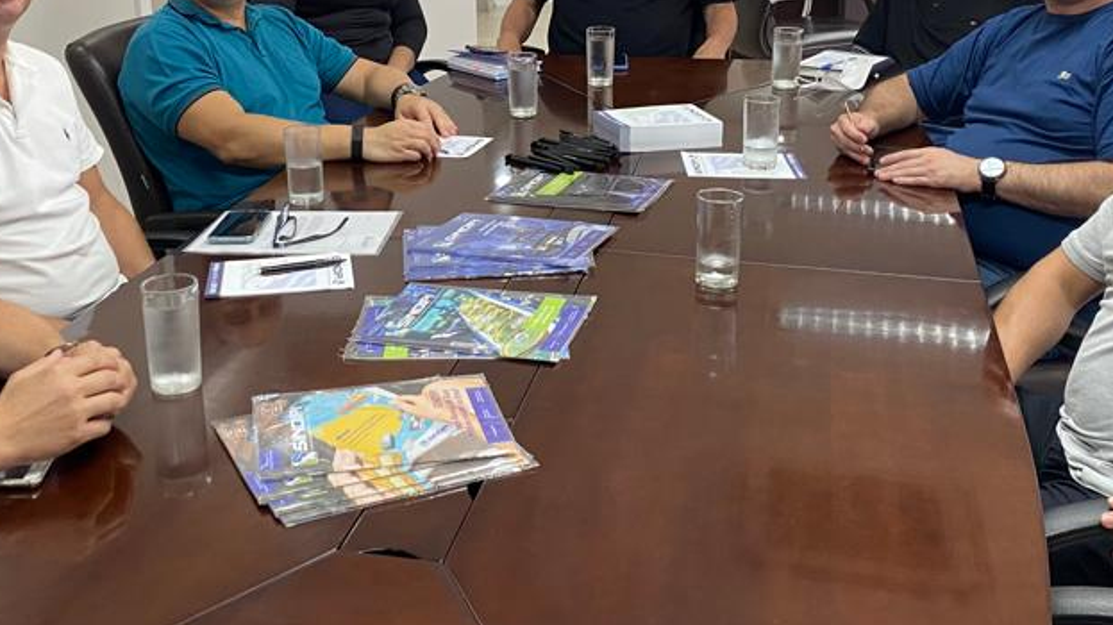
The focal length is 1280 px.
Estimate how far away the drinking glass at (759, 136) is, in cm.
235.4
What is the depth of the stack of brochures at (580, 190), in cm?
221.1
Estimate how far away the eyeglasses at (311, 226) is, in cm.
200.0
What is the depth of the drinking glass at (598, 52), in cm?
298.8
